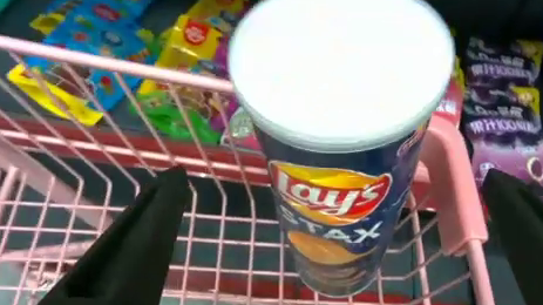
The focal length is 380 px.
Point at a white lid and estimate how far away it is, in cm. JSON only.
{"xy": [341, 54], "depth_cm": 12.2}
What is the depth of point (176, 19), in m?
0.536
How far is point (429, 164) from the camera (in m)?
0.231
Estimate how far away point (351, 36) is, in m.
0.124
